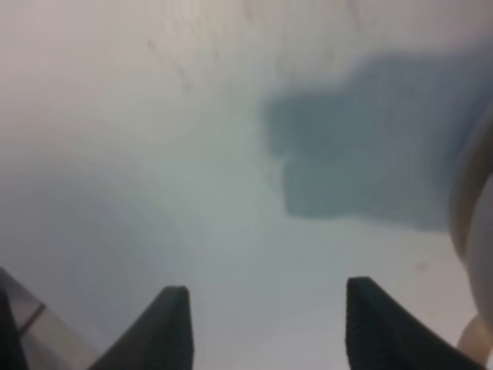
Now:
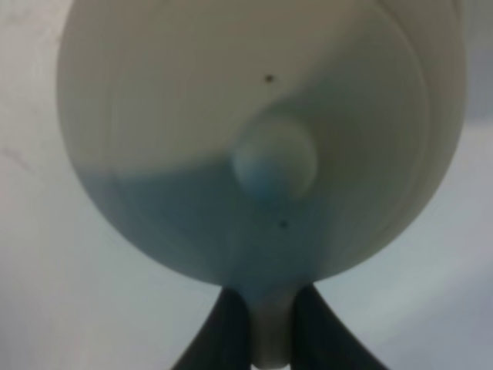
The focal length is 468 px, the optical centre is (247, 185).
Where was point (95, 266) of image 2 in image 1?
[282, 313]
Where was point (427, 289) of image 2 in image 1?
out of view
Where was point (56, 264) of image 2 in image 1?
[245, 296]
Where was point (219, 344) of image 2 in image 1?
on the gripper
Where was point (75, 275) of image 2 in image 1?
[256, 313]
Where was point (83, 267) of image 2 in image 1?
[269, 309]
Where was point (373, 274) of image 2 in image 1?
out of view
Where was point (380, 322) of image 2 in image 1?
out of view
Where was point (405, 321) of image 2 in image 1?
out of view
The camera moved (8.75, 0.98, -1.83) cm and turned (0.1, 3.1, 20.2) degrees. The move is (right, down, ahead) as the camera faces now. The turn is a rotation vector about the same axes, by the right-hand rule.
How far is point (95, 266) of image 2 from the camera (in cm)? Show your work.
Match in image 1: (282, 313)
Lens distortion: small
Without the rotation = (282, 313) rotated by (-0.1, -3.1, -20.2) degrees = (299, 298)
Disparity in x = 299 − 95 = 204 px
Pixels from centre = 299 − 247 = 52 px
Depth = (focal length × move right − pixels from centre × move ahead) ÷ disparity = (468 × 8.75 − 52 × (-1.83)) ÷ 204 = (4095 − (-95.16)) ÷ 204 = 4190.16 ÷ 204 = 20.5 cm
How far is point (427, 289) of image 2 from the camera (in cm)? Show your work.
Match in image 1: out of view, so can't triangulate
Depth ≈ 22.0 cm
